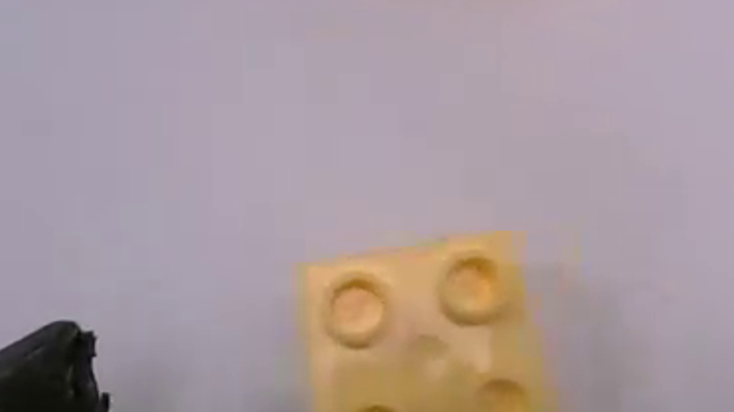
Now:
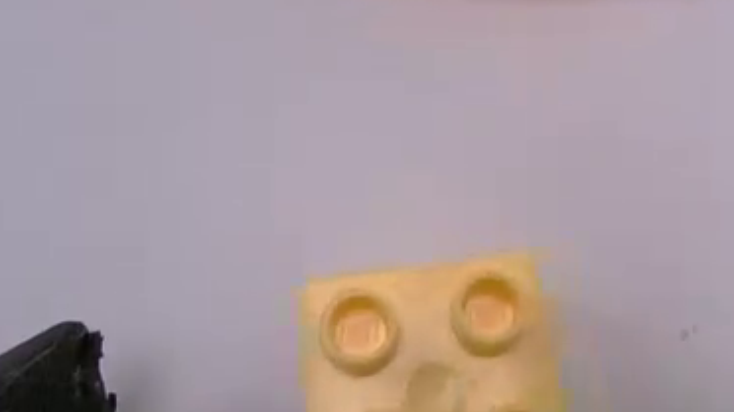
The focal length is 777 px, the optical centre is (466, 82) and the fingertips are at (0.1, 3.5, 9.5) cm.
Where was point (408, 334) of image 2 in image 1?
[400, 310]
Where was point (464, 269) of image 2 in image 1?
[448, 250]
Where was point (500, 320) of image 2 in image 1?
[482, 294]
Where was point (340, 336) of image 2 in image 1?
[339, 314]
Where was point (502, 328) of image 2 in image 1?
[484, 302]
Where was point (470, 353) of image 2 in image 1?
[456, 325]
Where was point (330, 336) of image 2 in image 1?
[330, 314]
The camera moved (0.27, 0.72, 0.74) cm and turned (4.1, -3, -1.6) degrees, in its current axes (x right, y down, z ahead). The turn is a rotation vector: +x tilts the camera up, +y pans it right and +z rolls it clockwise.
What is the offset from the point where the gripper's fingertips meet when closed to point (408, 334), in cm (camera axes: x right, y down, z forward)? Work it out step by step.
Same point in image 1: (400, 310)
Lens distortion: small
With the camera's turn undone = (400, 310) rotated by (-4.1, 3, 1.6) degrees = (433, 369)
Shift in y = 369 - 334 = 35 px
Pixels from centre = 369 - 82 = 287 px
Depth = (focal length * move down - pixels from centre * move ahead) / shift = (777 * 0.72 - 287 * 0.74) / 35 = (559.44 - 212.38) / 35 = 347.06 / 35 = 9.9 cm
Right of the camera = (x - centre x) * depth / focal length = (408 - 466) * 9.9 / 777 = -0.7 cm
Down from the camera = (y - centre y) * depth / focal length = (334 - 82) * 9.9 / 777 = 3.2 cm
From the fingertips = (right, down, depth) - fingertips = (-0.7, 3.2, 9.9) - (0.1, 3.5, 9.5) = (-0.8, -0.3, 0.4) cm
Between the fingers? yes
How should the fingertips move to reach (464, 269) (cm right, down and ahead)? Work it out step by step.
Same point in image 1: (448, 250)
Lens distortion: small
With the camera's turn undone = (448, 250) rotated by (-4.1, 3, 1.6) degrees = (483, 309)
Shift in y = 309 - 269 = 40 px
Pixels from centre = 309 - 82 = 227 px
Depth = (focal length * move down - pixels from centre * move ahead) / shift = (777 * 0.72 - 227 * 0.74) / 40 = (559.44 - 167.98) / 40 = 391.46 / 40 = 9.8 cm
Right of the camera = (x - centre x) * depth / focal length = (464 - 466) * 9.8 / 777 = 0.0 cm
Down from the camera = (y - centre y) * depth / focal length = (269 - 82) * 9.8 / 777 = 2.4 cm
From the fingertips = (right, down, depth) - fingertips = (0.0, 2.4, 9.8) - (0.1, 3.5, 9.5) = (-0.1, -1.1, 0.3) cm
Between the fingers? maybe
